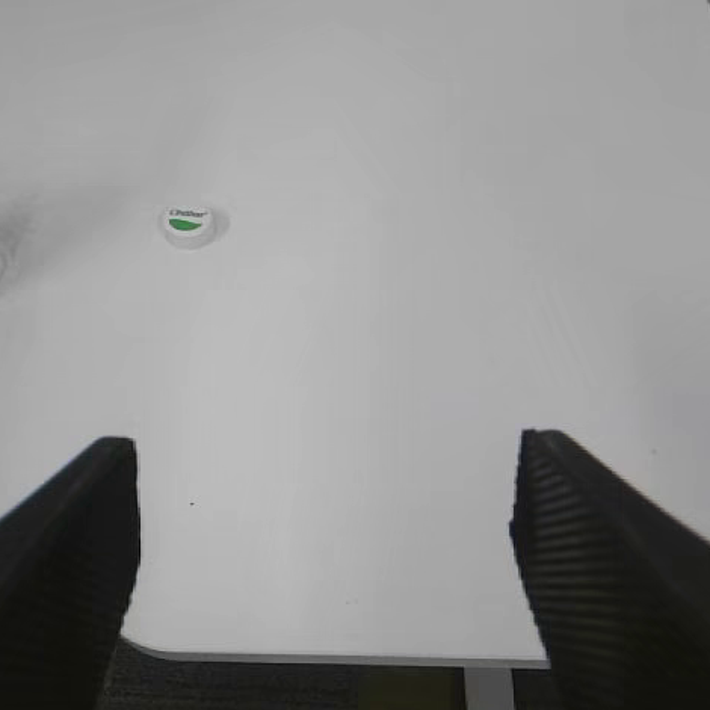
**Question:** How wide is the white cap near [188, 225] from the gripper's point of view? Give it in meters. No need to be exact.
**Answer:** 0.03m

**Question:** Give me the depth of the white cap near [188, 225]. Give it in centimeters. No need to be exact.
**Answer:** 45cm

